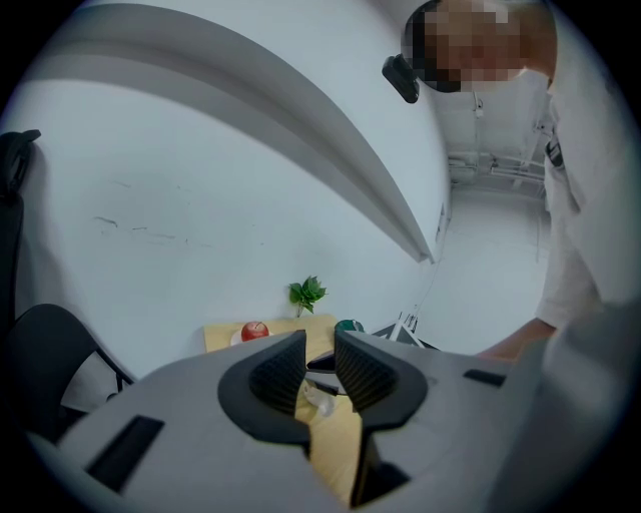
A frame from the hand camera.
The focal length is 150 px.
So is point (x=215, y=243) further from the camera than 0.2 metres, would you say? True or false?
True
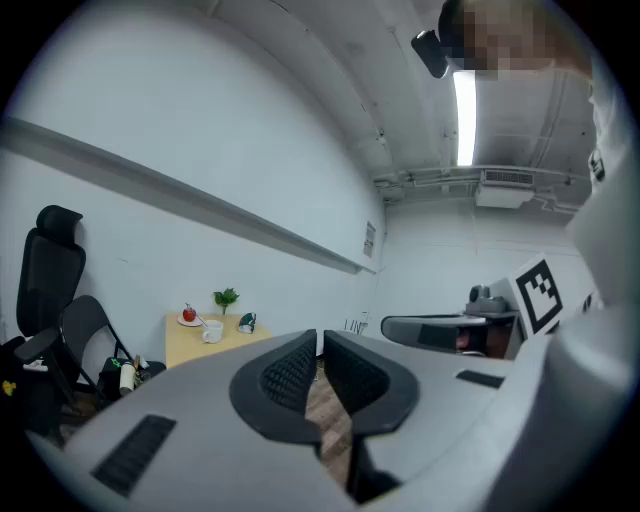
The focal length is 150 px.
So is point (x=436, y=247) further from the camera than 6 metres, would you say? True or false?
False
